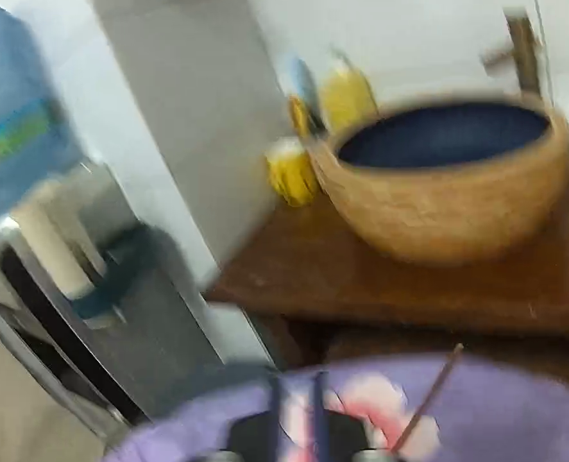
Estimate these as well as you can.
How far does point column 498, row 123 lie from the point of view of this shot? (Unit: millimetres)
Somewhere near 592 mm.
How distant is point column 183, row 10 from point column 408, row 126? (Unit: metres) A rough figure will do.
Estimated: 0.47 m.
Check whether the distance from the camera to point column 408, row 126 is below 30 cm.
no
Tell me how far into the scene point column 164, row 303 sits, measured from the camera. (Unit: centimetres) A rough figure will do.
Estimated at 80 cm.
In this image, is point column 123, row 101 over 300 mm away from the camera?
yes
